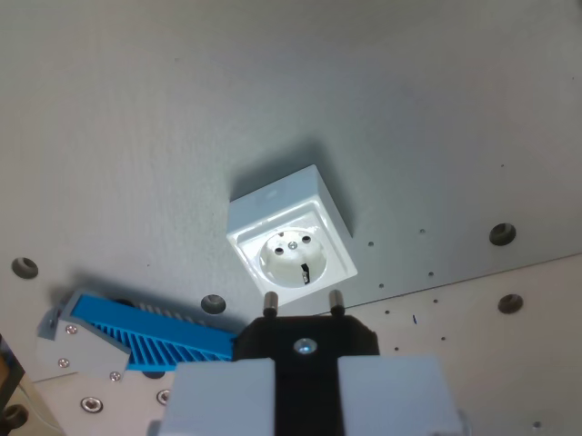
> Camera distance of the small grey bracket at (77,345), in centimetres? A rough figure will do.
38 centimetres
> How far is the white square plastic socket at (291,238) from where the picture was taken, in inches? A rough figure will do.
13 inches
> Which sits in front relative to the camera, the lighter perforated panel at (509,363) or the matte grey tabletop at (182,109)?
the matte grey tabletop
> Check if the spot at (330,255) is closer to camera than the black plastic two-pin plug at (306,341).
no
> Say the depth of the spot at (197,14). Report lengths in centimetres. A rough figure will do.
31 centimetres
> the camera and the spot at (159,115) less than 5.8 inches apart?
no
